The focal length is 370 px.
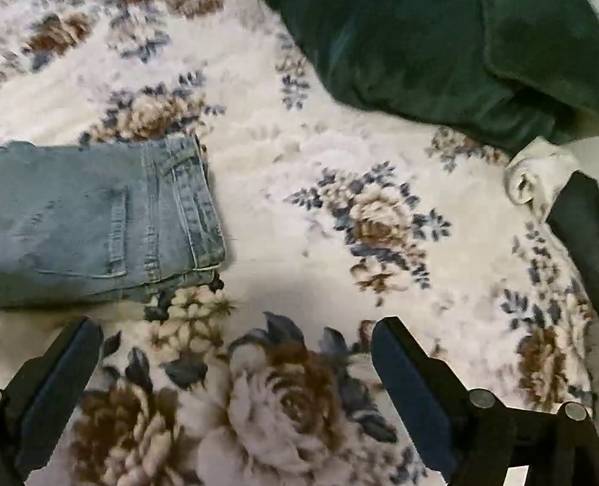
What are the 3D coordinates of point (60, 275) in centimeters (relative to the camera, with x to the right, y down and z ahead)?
(-24.4, 3.8, 32.2)

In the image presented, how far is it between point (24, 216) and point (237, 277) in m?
0.275

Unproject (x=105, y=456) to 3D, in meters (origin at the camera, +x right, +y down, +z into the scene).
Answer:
(-0.193, 0.236, 0.307)

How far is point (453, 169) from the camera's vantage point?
2.044 ft

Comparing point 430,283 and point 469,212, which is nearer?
point 430,283

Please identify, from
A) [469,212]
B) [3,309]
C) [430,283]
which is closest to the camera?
[3,309]

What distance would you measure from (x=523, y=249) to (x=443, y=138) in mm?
257

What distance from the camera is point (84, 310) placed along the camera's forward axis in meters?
0.369

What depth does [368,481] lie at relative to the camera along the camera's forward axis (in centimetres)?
36.1

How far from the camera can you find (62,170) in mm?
390

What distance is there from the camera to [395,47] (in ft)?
1.834

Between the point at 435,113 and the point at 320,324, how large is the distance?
444mm

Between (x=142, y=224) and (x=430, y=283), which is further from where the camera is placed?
(x=430, y=283)

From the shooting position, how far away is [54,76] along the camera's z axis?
51.2cm

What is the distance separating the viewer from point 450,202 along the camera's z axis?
1.912 ft

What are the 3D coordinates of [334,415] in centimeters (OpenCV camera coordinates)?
(4.6, 19.7, 39.1)

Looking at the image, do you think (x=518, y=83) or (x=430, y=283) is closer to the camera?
(x=430, y=283)

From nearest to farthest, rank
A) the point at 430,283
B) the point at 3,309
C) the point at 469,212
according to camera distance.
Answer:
the point at 3,309, the point at 430,283, the point at 469,212

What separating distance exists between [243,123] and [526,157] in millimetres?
566

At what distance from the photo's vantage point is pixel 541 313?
527 mm

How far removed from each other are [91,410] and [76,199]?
0.249m

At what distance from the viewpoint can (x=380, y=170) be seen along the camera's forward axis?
576 mm

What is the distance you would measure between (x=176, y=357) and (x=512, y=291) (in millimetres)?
509
